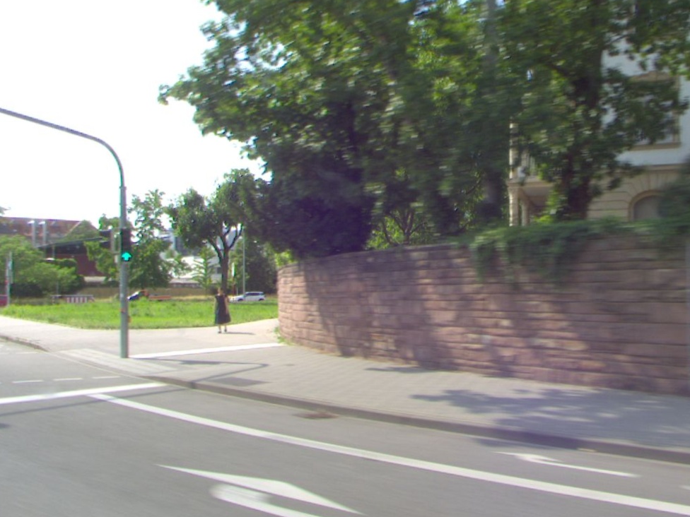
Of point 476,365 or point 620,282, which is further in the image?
point 476,365

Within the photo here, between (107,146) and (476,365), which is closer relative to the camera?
(476,365)

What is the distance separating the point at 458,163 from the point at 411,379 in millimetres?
3956

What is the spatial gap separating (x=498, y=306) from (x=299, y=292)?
9016 millimetres

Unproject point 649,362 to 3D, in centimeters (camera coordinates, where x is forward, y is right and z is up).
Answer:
(995, 452, -149)

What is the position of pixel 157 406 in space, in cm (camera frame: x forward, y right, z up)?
(999, -264, -203)

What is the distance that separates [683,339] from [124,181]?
540 inches

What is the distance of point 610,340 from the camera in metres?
10.4

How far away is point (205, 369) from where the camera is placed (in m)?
14.1

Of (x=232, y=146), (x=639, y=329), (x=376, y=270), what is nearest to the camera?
(x=639, y=329)

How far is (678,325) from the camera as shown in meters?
9.65

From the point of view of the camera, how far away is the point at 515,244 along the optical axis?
1177cm

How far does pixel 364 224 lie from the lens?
61.6 feet

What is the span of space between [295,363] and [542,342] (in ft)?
18.5

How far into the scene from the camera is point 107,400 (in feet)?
34.4

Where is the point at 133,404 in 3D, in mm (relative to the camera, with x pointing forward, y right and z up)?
(10310, -3073, -2052)

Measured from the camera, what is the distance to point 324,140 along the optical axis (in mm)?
18627

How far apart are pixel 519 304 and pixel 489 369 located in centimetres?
135

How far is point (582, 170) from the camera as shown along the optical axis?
52.7 feet

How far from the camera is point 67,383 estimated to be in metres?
12.5

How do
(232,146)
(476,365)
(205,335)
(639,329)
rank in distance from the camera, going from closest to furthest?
1. (639,329)
2. (476,365)
3. (232,146)
4. (205,335)

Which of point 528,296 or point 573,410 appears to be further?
point 528,296

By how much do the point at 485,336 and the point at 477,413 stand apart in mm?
3681
